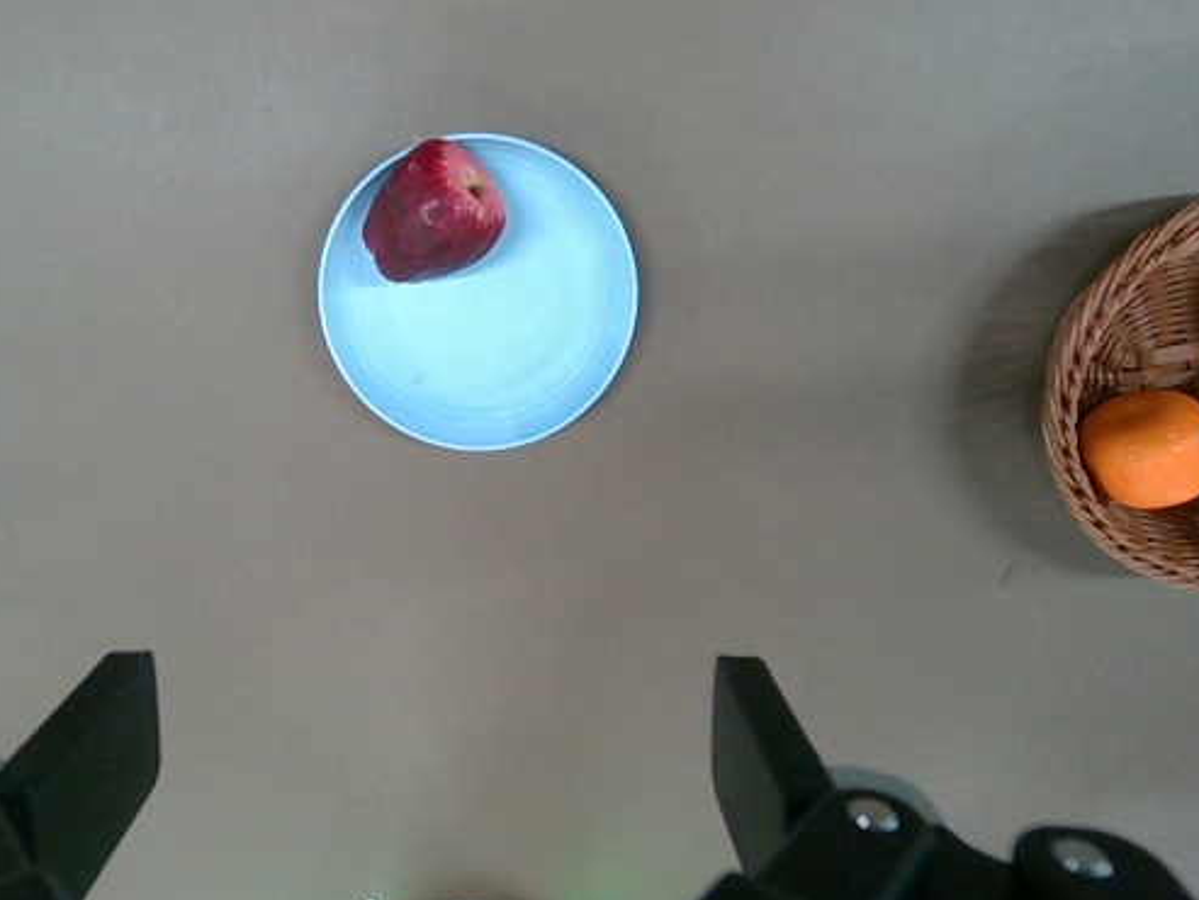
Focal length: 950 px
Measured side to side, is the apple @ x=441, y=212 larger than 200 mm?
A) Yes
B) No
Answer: B
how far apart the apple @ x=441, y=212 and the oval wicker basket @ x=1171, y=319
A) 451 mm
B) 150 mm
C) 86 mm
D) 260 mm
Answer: A
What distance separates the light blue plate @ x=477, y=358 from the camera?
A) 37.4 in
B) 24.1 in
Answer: B
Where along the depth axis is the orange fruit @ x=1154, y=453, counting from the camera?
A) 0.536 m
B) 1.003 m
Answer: A
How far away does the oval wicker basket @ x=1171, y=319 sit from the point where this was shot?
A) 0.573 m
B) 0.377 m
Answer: A
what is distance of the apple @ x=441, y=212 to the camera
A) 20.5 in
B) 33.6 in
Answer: A
